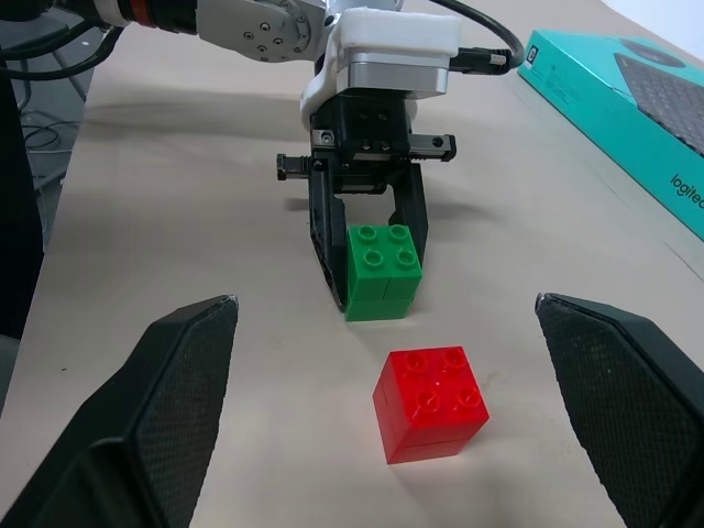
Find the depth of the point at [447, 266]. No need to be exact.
0.25m
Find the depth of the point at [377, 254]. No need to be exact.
0.20m
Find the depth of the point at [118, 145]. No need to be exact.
0.29m
